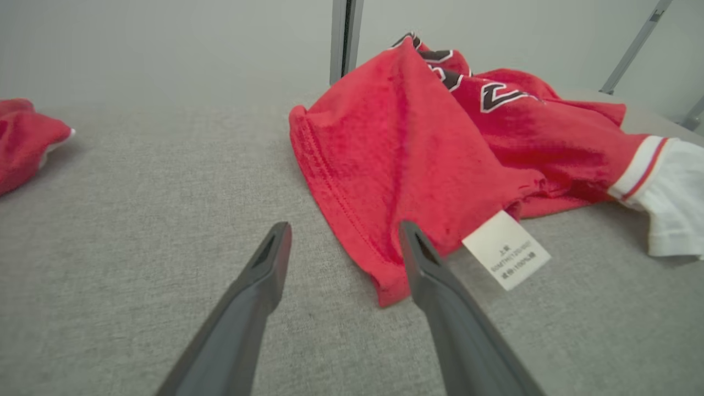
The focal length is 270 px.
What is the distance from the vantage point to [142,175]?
0.631 ft

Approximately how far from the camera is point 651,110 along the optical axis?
442mm

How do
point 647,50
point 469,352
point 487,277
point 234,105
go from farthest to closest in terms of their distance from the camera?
point 647,50
point 234,105
point 487,277
point 469,352

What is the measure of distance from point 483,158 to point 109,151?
0.285 metres

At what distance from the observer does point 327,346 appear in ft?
0.404

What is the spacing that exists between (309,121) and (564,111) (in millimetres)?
200

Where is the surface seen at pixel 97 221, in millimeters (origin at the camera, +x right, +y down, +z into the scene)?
(-157, 7, 159)

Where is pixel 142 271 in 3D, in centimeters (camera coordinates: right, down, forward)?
(-11.1, 3.2, 13.9)

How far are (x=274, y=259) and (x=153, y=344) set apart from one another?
8.5cm

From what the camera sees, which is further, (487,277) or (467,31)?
(467,31)

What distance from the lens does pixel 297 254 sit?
6.02 inches

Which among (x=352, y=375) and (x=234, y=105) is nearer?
(x=352, y=375)

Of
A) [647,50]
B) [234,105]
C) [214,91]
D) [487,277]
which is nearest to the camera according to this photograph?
[487,277]

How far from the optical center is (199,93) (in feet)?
2.038

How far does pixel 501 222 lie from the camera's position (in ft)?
0.436

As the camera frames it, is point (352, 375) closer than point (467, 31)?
Yes

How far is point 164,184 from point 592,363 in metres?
0.278

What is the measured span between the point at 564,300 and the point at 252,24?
0.691m

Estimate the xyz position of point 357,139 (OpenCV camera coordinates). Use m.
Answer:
(0.004, -0.051, 0.193)

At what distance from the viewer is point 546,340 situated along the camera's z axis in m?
0.135

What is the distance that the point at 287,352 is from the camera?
0.120 m

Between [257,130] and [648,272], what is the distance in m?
0.321

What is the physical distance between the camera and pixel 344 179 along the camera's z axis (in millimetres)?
185
